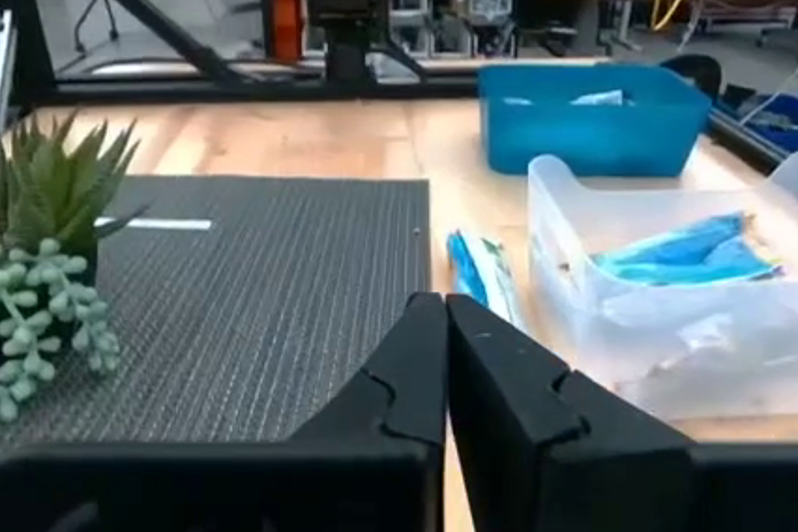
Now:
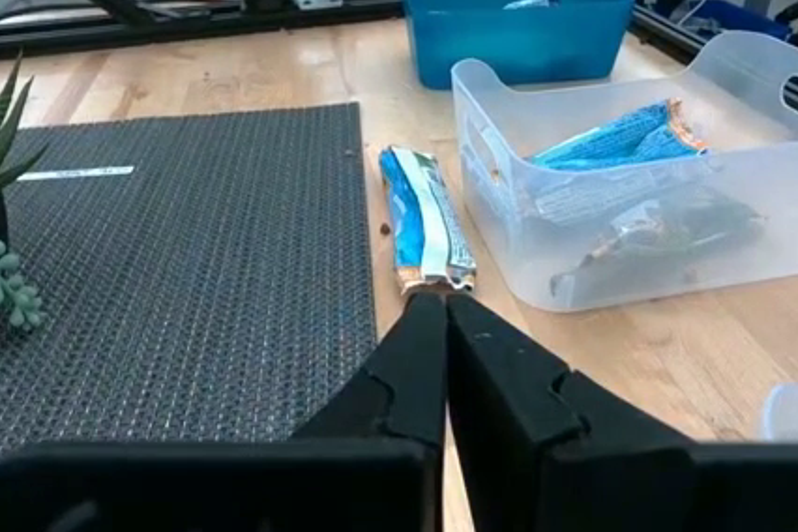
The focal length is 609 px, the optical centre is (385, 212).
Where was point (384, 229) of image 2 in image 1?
hidden
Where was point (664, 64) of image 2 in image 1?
[737, 169]
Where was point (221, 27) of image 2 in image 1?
[302, 94]
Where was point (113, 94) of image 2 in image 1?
[196, 148]
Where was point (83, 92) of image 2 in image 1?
[169, 144]
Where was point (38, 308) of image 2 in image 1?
[115, 354]
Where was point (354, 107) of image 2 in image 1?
[425, 185]
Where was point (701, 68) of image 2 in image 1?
[780, 182]
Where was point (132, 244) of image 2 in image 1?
[204, 300]
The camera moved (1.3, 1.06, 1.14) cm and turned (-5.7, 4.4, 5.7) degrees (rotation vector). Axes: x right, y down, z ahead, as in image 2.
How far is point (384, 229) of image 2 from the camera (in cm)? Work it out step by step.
In image 1: hidden, so can't triangulate
Depth by eye: about 35.1 cm
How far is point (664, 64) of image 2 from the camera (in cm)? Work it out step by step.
In image 1: (737, 169)
Lens distortion: small
Corrected for the turn = (737, 169) rotated by (5.7, -4.4, -5.7) degrees = (673, 79)
Disparity in y = 79 - 64 = 15 px
Pixels from centre = 79 - 212 = -133 px
Depth = (focal length * move down - pixels from centre * move ahead) / disparity = (609 * 1.06 - (-133) * 1.14) / 15 = (645.54 - (-151.62)) / 15 = 797.16 / 15 = 53.1 cm
